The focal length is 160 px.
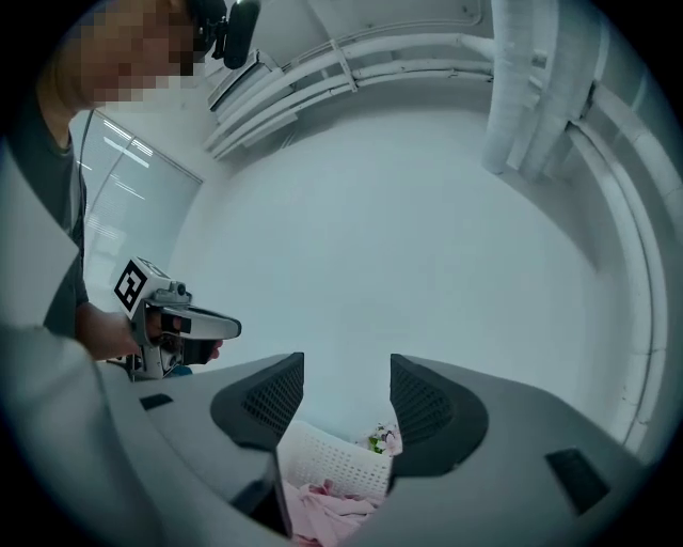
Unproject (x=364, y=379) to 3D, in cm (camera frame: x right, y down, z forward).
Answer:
(7.8, 39.2, 52.4)

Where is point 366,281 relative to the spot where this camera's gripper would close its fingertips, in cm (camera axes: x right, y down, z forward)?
(10.0, -1.7, 52.2)

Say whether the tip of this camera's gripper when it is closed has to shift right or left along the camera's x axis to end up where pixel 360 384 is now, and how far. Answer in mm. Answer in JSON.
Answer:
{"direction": "right", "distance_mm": 70}

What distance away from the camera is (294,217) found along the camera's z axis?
2.992 ft

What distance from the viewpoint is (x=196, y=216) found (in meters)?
1.558

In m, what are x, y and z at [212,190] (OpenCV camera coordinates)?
(-1.739, -1.094, 1.681)

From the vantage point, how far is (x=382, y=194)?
71.4 centimetres

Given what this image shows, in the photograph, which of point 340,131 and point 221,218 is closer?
point 340,131

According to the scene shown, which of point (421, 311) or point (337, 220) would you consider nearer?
point (421, 311)

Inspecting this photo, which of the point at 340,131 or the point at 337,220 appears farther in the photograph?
the point at 340,131

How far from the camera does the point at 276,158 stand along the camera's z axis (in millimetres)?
1319

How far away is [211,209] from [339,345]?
2343 mm

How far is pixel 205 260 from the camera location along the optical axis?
133.0 cm

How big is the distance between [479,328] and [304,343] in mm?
672

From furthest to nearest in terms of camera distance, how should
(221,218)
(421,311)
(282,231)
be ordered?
(221,218) → (282,231) → (421,311)

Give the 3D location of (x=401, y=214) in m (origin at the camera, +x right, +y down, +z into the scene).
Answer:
(0.252, -0.249, 0.648)

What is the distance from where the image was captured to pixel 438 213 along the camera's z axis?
58.6cm

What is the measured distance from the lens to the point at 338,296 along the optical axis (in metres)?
0.658

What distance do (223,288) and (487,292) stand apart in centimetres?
149.7

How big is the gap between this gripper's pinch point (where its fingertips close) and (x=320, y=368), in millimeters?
604

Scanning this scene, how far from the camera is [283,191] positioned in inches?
41.49

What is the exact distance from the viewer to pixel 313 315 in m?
0.680

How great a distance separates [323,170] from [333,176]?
0.402 feet

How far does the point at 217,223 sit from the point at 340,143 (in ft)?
4.861

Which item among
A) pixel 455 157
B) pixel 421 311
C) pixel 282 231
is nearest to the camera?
pixel 421 311

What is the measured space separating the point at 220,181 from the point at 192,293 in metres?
1.550

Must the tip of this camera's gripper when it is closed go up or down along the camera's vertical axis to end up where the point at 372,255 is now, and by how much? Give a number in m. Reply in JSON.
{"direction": "up", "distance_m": 0.120}
